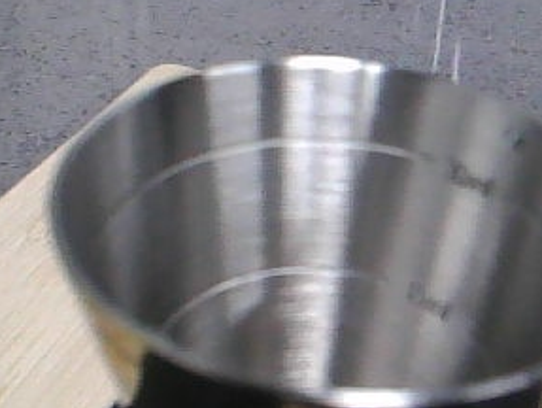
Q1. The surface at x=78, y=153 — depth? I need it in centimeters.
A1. ~7.9 cm.

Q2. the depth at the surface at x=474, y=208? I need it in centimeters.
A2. ~9.5 cm.

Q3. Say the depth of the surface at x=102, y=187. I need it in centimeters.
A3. ~8.4 cm.

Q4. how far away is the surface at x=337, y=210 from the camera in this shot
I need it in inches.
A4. ~4.0 in.

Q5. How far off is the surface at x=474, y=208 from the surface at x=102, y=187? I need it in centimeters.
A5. ~3.8 cm.

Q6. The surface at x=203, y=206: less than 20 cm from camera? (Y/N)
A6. Y.

